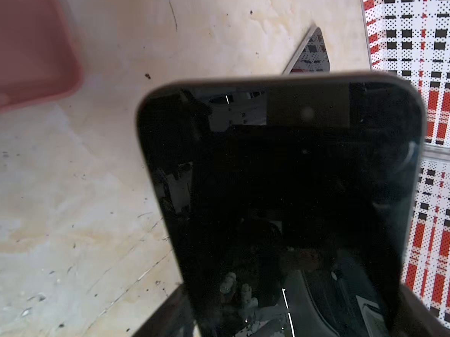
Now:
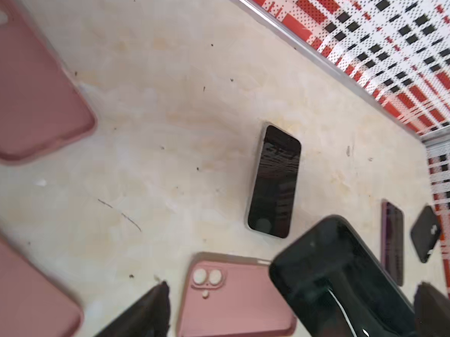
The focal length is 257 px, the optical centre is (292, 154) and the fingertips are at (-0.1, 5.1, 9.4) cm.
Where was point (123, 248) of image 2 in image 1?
[151, 35]
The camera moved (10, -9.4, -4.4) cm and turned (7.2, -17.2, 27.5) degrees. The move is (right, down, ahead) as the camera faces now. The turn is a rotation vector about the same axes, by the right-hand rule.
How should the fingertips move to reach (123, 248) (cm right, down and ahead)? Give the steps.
Same point in image 1: (151, 35)
Lens distortion: small, but non-square pixels can throw off triangulation
Depth by eye ≈ 23.8 cm
Right of the camera ≈ -15.6 cm
Down from the camera ≈ 8.1 cm
Offset = (right, down, depth) - fingertips = (-15.6, 8.1, 23.8) - (-0.1, 5.1, 9.4) = (-15.5, 3.0, 14.4) cm
If I closed now, would that point be between the fingertips? no
